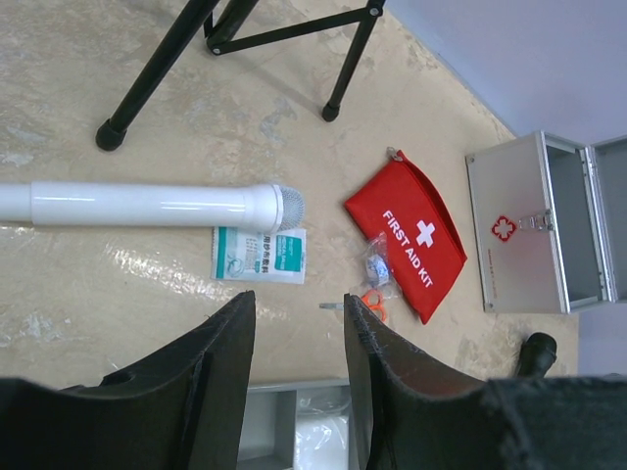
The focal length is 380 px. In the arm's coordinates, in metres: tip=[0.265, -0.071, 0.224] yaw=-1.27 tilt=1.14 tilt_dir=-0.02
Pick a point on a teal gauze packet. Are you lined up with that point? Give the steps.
Teal gauze packet: at (245, 255)
Where the gripper would land if it went straight down: (162, 306)
Gap right in the picture ~ 0.070 m
Gap up in the picture ~ 0.050 m
Picture right, in the arm's axes = (cos(yaw), sin(yaw)) = (cos(-1.27), sin(-1.27)) = (0.296, -0.955)
Picture up, in the arm's axes = (-sin(yaw), cos(yaw)) = (0.955, 0.296)
Move = gap right * picture right + gap up * picture up = 0.070 * (0.296, -0.955) + 0.050 * (0.955, 0.296) = (0.068, -0.052) m
Goal = tip + move = (0.265, -0.071) + (0.068, -0.052) = (0.333, -0.123) m
Distance to move = sqrt(0.068**2 + (-0.052)**2) = 0.086 m
Lined up (within 0.02 m)? 0.086 >= 0.02, so no
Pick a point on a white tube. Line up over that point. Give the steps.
White tube: at (253, 208)
Where the gripper would land if it went straight down: (162, 306)
Gap right in the picture ~ 0.059 m
Gap up in the picture ~ 0.084 m
Picture right, in the arm's axes = (cos(yaw), sin(yaw)) = (cos(-1.27), sin(-1.27)) = (0.296, -0.955)
Picture up, in the arm's axes = (-sin(yaw), cos(yaw)) = (0.955, 0.296)
Move = gap right * picture right + gap up * picture up = 0.059 * (0.296, -0.955) + 0.084 * (0.955, 0.296) = (0.098, -0.031) m
Goal = tip + move = (0.265, -0.071) + (0.098, -0.031) = (0.363, -0.102) m
Distance to move = sqrt(0.098**2 + (-0.031)**2) = 0.103 m
Already lined up (within 0.02 m)? 0.103 >= 0.02, so no
